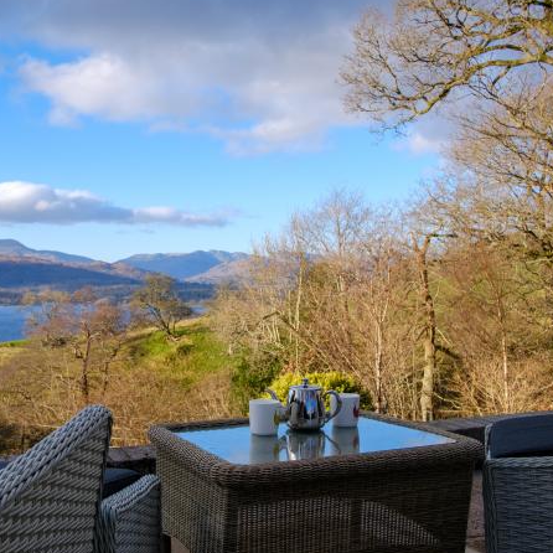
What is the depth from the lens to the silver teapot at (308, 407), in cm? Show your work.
Edges: (271, 398), (341, 398)
Real size across the line of sight ≈ 26.1 cm
Size in the image = 341 - 271 = 70 px
Focal length ≈ 700 px
Distance = focal length · real size / size in the image = 700 · 26.1 / 70 = 261.0 cm
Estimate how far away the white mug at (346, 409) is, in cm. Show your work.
Edges: (345, 392), (345, 427)
Real size across the line of sight ≈ 13.6 cm
Size in the image = 427 - 392 = 35 px
Distance = focal length · real size / size in the image = 700 · 13.6 / 35 = 272.0 cm
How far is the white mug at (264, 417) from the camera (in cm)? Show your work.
Edges: (264, 399), (264, 436)
Real size across the line of sight ≈ 13.9 cm
Size in the image = 436 - 399 = 37 px
Distance = focal length · real size / size in the image = 700 · 13.9 / 37 = 263.0 cm
